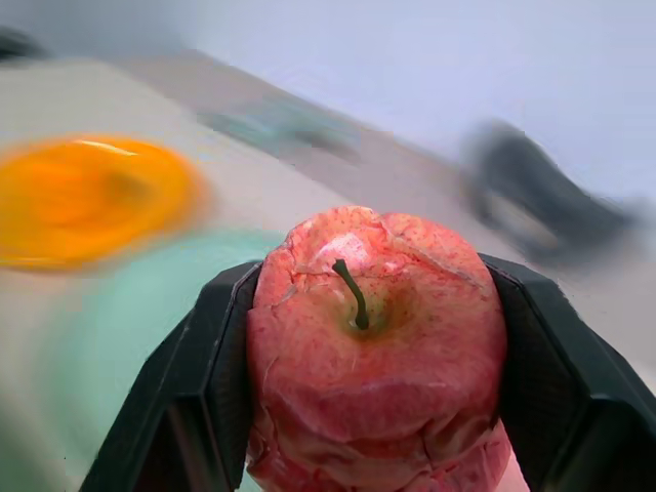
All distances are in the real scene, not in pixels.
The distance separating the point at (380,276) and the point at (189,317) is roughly 38 mm.
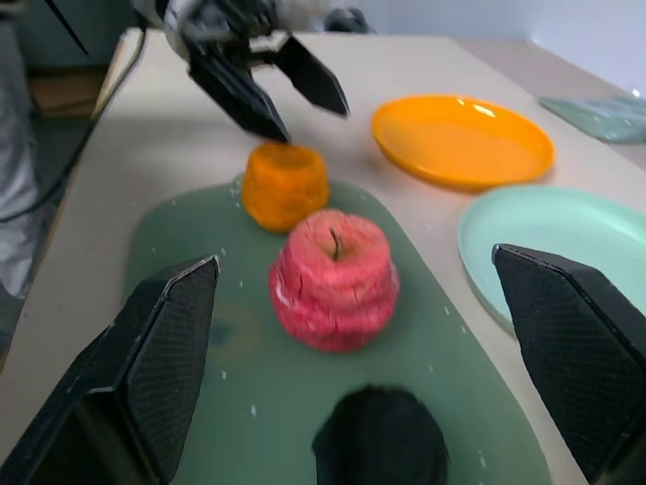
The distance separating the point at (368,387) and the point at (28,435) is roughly 148 mm.
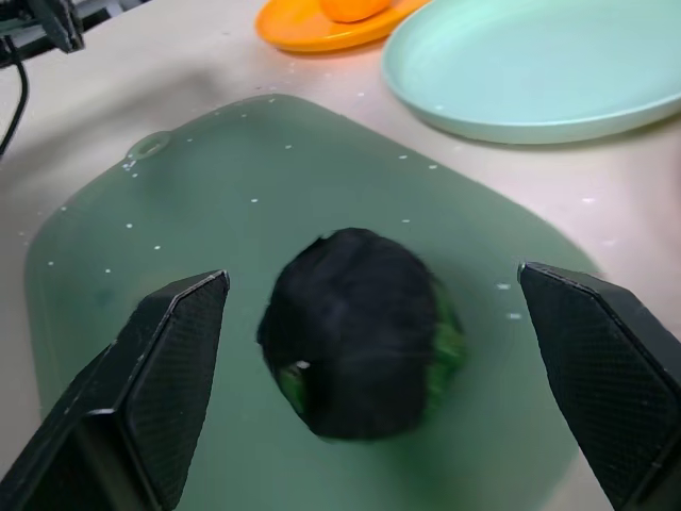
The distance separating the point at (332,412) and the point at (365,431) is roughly 10 mm.
